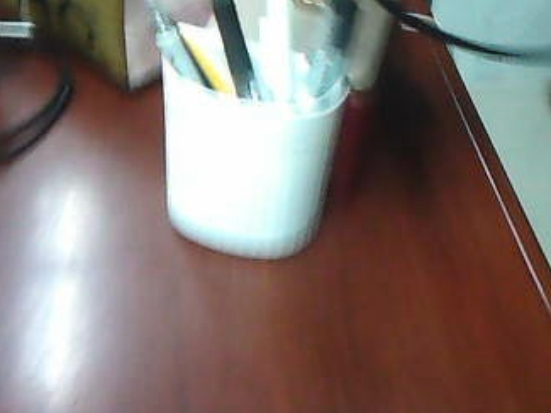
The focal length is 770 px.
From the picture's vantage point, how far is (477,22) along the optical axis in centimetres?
161.0

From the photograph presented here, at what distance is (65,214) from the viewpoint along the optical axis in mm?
440

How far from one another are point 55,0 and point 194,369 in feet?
0.84

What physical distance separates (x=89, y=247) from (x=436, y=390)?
0.20m

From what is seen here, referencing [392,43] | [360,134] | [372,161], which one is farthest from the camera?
[392,43]

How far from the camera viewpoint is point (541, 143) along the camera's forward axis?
1.62m

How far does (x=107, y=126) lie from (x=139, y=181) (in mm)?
52

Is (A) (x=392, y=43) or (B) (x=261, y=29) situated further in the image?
(A) (x=392, y=43)

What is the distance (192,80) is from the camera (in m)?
0.37

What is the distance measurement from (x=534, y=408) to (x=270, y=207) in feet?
0.55

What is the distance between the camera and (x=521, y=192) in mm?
1509

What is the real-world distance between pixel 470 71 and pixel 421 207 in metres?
1.38

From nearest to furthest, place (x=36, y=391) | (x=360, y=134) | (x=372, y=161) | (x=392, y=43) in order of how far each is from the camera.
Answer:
(x=36, y=391)
(x=360, y=134)
(x=372, y=161)
(x=392, y=43)

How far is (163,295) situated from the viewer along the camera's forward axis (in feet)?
1.33

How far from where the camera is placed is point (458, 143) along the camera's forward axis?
0.51m

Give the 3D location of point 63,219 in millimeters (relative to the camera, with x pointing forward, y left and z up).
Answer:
(438, 114, -7)

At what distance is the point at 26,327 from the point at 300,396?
13.5 cm

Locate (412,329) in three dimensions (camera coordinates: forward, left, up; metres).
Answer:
(0.401, -0.072, -0.065)

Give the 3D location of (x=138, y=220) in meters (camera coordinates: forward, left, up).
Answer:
(0.440, 0.075, -0.008)

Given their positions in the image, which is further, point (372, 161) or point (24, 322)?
point (372, 161)

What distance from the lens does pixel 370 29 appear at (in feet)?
1.29

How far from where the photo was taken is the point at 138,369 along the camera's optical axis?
0.38m

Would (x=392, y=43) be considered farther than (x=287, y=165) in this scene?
Yes
